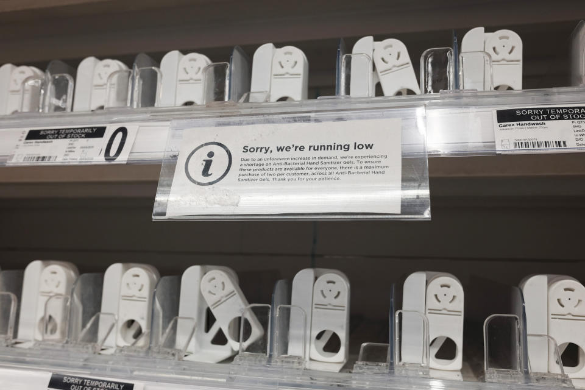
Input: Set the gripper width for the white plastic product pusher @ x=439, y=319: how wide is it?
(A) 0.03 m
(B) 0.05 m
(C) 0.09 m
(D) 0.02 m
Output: (B)
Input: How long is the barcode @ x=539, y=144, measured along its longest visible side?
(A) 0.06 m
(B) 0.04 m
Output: (B)
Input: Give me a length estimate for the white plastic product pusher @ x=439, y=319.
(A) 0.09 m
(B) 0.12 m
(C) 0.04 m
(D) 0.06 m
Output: (A)
